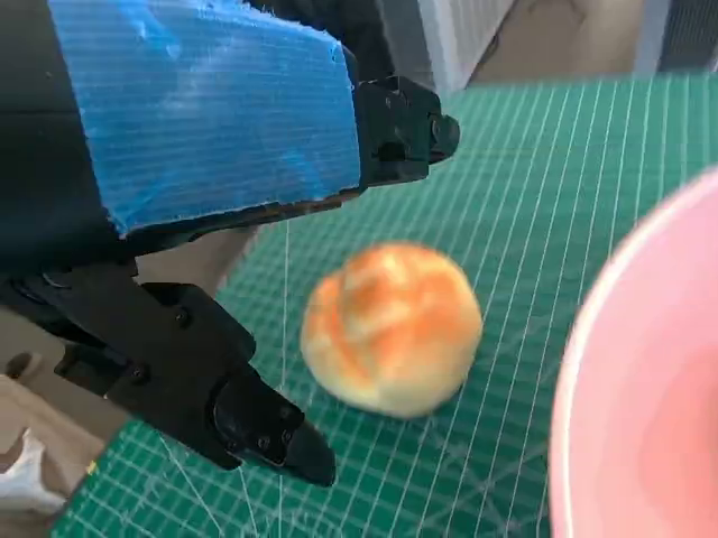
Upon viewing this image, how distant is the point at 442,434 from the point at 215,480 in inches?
4.06

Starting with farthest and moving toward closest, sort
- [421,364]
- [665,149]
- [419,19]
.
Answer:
[419,19] > [665,149] > [421,364]

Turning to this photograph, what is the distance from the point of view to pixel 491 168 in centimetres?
27.4

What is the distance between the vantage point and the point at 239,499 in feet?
0.613

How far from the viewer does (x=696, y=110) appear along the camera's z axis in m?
0.252

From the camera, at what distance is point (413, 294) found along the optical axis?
174 millimetres

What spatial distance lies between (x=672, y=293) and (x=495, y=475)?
0.308 feet

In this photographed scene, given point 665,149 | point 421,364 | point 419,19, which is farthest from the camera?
point 419,19

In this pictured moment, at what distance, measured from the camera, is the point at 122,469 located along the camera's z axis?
0.213m

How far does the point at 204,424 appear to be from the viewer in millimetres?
86

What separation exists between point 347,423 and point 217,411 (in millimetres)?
116

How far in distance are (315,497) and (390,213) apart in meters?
0.165

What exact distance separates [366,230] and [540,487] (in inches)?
6.52

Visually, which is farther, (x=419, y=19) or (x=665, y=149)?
(x=419, y=19)

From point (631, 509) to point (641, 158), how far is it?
206 millimetres

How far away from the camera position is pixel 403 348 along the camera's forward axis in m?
0.166

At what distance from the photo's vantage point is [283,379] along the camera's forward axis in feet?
0.719

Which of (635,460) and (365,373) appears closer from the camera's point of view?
(635,460)

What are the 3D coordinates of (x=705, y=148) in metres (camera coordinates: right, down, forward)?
(0.186, -0.066, 0.233)

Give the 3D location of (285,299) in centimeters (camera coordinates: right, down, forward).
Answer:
(-4.1, 1.6, 25.4)

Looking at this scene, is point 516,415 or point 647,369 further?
point 516,415

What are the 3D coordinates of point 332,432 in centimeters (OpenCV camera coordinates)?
(-1.1, 7.1, 19.4)

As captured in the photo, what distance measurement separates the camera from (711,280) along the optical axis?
113 mm
